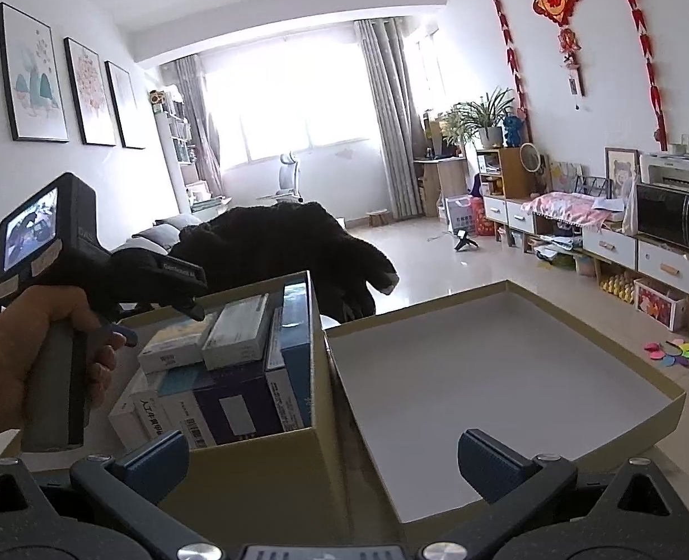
pixel 54,104 compared to pixel 50,200, nearer: Pixel 50,200
spatial distance pixel 34,295 to pixel 482,414: 335 mm
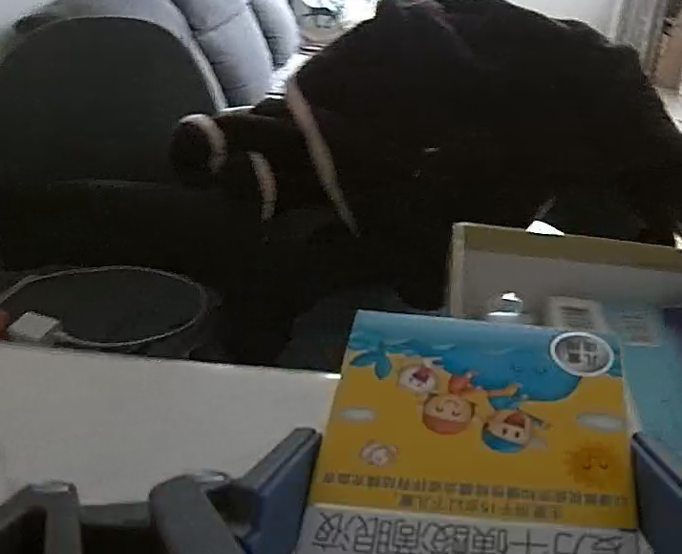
pixel 122,367 compared to pixel 92,37, nearer: Pixel 122,367
spatial distance pixel 269,43 to pixel 92,37: 1353 mm
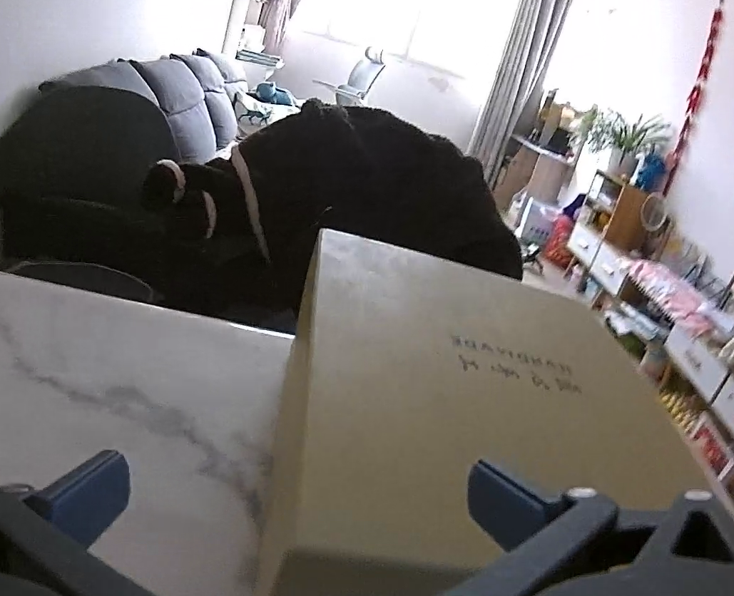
pixel 684,188 compared to pixel 412,109, nearer: Pixel 684,188
spatial distance pixel 665,45 to pixel 684,188: 1127 mm
